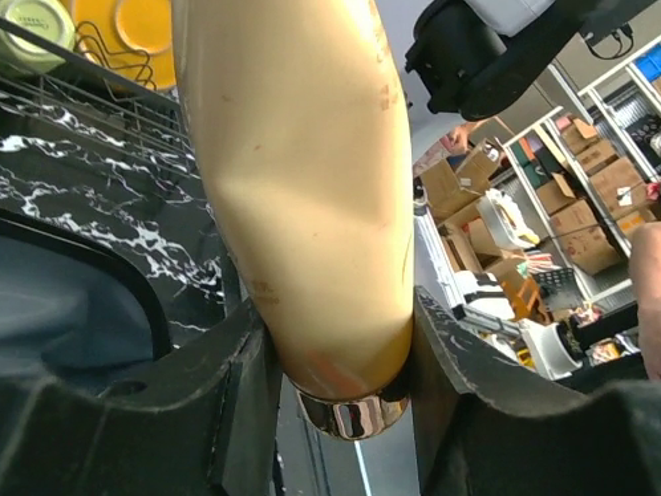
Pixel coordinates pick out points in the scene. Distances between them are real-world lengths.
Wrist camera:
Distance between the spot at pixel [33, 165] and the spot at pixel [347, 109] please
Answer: about 516 mm
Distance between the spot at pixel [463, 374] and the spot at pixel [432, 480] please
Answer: about 26 mm
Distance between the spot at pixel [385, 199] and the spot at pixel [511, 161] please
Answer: about 4024 mm
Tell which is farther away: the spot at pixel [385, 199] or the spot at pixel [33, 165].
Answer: the spot at pixel [33, 165]
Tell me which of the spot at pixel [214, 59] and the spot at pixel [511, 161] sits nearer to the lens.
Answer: the spot at pixel [214, 59]
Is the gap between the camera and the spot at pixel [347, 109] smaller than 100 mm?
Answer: yes
